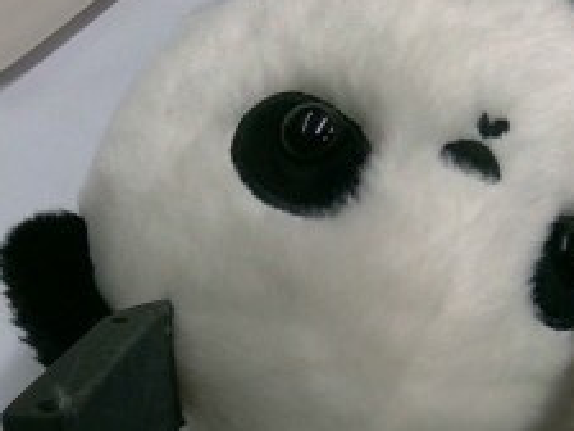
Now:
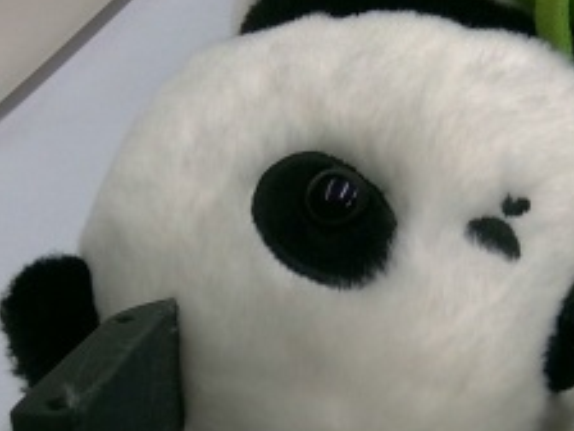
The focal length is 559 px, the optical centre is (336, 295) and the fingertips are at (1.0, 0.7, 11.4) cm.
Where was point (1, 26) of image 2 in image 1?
out of view
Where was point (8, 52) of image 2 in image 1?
[29, 10]
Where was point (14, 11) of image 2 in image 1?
out of view
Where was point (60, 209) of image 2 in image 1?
[63, 169]
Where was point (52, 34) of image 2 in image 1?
out of view
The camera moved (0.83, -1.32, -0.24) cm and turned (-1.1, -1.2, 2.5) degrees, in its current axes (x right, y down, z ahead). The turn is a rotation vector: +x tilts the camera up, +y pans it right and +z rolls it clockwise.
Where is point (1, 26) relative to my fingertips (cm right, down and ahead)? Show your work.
In image 1: out of view, so can't triangulate
Depth ≈ 20.1 cm
Right of the camera ≈ -12.2 cm
Down from the camera ≈ -9.8 cm
Offset = (right, down, depth) - fingertips = (-12.2, -9.8, 20.1) - (1.0, 0.7, 11.4) = (-13.2, -10.5, 8.7) cm
Would the fingertips close on that exact spot? no
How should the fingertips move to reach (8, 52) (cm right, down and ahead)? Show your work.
In image 1: (29, 10)
Lens distortion: small
Corrected for the turn = (29, 10) rotated by (1.1, 1.2, -2.5) degrees = (29, 13)
Parallax in y = 13 - 52 = -39 px
Pixels from centre = 13 - 295 = -282 px
Depth = (focal length * move down - pixels from centre * move ahead) / parallax = (559 * (-1.32) - (-282) * (-0.24)) / (-39) = (-737.88 - 67.68) / (-39) = -805.56 / (-39) = 20.7 cm
Right of the camera ≈ -12.3 cm
Down from the camera ≈ -9.1 cm
Offset = (right, down, depth) - fingertips = (-12.3, -9.1, 20.7) - (1.0, 0.7, 11.4) = (-13.3, -9.8, 9.3) cm
Would the fingertips close on that exact spot? no
